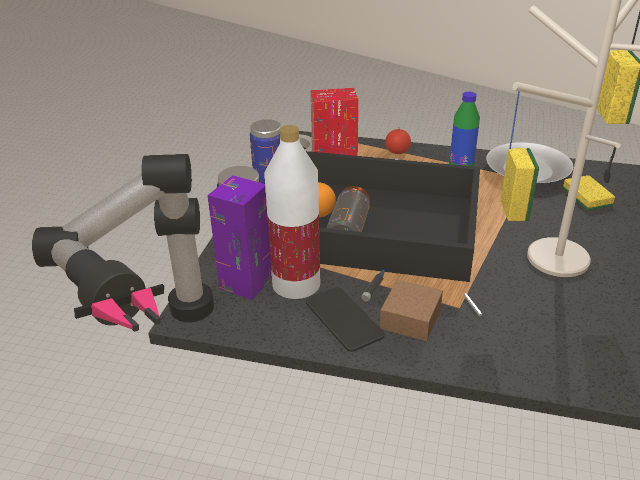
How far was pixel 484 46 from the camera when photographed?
3833 millimetres

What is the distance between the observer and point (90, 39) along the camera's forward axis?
15.437 ft

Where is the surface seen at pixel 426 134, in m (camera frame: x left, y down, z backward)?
(-0.530, -0.525, -3.464)

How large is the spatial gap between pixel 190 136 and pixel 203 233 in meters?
0.88

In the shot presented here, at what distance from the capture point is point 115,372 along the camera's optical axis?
2165 mm

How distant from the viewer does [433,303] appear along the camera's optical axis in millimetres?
1157

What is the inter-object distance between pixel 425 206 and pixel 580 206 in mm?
328

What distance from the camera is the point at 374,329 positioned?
1.16 m

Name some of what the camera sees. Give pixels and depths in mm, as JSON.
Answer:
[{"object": "jar", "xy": [264, 144], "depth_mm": 1507}, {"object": "sponge", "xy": [519, 184], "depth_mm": 1108}]

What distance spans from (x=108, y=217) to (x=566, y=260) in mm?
821

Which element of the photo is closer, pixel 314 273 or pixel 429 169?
pixel 314 273

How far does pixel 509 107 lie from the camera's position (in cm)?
370.8

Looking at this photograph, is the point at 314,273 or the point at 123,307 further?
the point at 314,273

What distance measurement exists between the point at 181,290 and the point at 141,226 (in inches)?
68.49

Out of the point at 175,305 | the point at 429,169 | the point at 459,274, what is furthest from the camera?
the point at 429,169

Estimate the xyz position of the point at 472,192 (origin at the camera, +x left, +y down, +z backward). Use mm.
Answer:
(-303, -94, -1381)

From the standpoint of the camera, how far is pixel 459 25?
12.687ft

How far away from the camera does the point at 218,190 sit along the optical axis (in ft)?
3.81
